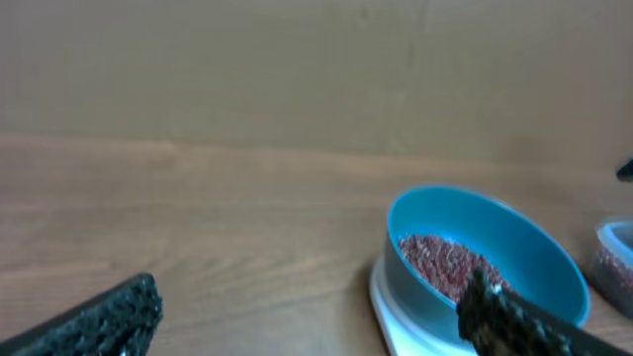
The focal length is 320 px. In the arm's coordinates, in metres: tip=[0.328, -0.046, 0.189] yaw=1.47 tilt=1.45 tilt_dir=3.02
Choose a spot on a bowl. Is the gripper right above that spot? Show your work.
Bowl: pixel (449, 212)
Going straight down, the gripper lands: below the image
Gap right in the image ≈ 0.173 m
Gap up in the image ≈ 0.220 m
Image right, in the arm's axes = (cos(yaw), sin(yaw)) = (cos(1.47), sin(1.47)) = (0.101, 0.995)
Image up, in the arm's axes = (-sin(yaw), cos(yaw)) = (-0.995, 0.101)
Move = gap right × image right + gap up × image up = 0.173 × (0.101, 0.995) + 0.220 × (-0.995, 0.101) = (-0.201, 0.194) m
New position = tip + move = (0.328, -0.046) + (-0.201, 0.194) = (0.127, 0.148) m
Length of the move = √((-0.201)² + 0.194²) = 0.279 m
Lined up (within 0.02 m)? 0.279 ≥ 0.02, so no
